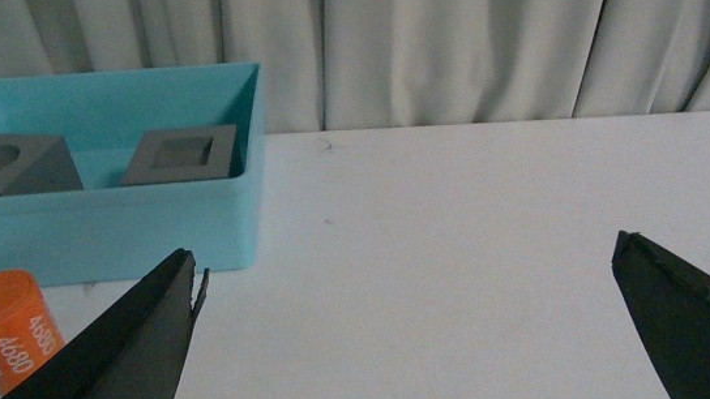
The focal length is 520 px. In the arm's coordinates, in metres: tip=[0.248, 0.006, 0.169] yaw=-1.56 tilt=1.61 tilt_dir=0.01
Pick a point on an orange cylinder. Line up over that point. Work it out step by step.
Orange cylinder: pixel (9, 330)
Spot straight below the gripper: below the picture
Offset right in the picture ≈ -0.226 m
Offset up in the picture ≈ 0.154 m
Picture right, in the arm's axes = (cos(yaw), sin(yaw)) = (cos(-1.56), sin(-1.56)) = (0.011, -1.000)
Picture up, in the arm's axes = (-sin(yaw), cos(yaw)) = (1.000, 0.011)
Move = offset right × picture right + offset up × picture up = -0.226 × (0.011, -1.000) + 0.154 × (1.000, 0.011) = (0.152, 0.228) m
Goal = tip + move = (0.248, 0.006) + (0.152, 0.228) = (0.400, 0.234) m
Length of the move = √(0.152² + 0.228²) = 0.274 m
Already lined up (within 0.02 m)? 0.274 ≥ 0.02, so no
